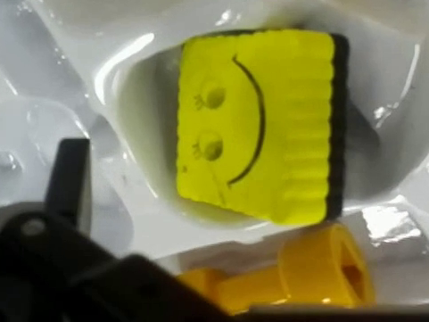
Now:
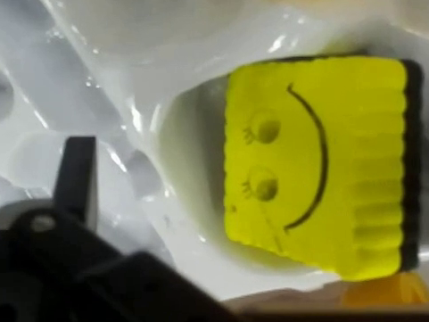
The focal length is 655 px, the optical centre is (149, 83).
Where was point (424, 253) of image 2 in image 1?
[349, 206]
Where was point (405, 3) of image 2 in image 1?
out of view
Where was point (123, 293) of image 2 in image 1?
on the gripper
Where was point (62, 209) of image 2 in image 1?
on the gripper
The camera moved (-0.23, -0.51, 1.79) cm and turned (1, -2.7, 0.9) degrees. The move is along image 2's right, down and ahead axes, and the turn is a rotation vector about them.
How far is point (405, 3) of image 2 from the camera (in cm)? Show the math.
Match in image 1: out of view, so can't triangulate
Estimated depth ≈ 15.2 cm
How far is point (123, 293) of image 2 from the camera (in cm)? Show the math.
Match in image 1: it moves with the camera, so can't triangulate
Estimated depth ≈ 9.1 cm
